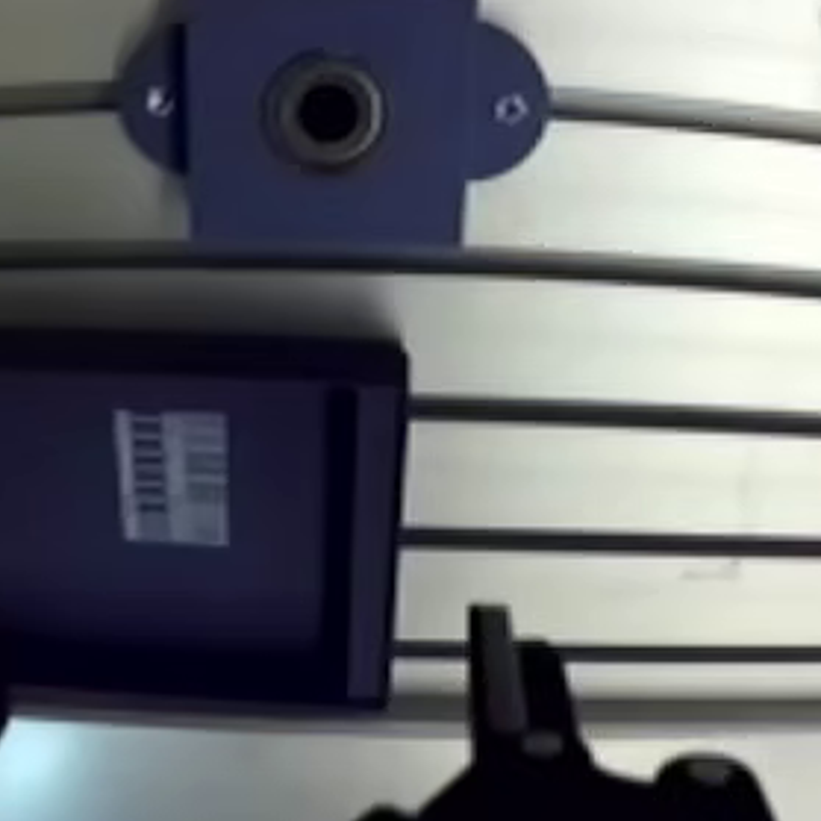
the white printed label @ column 169, row 442 est. width (cm): 3.6
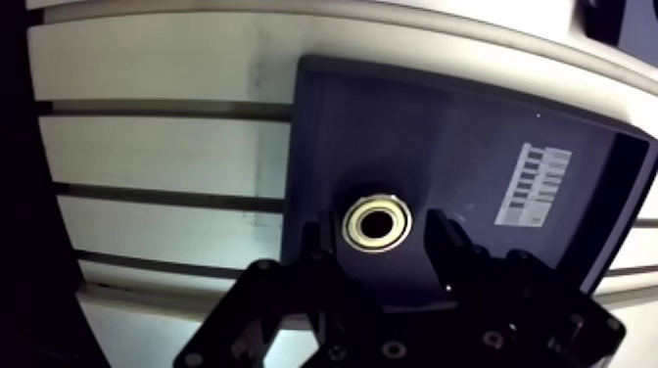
the shiny silver bearing @ column 378, row 220 est. width (cm): 3.4
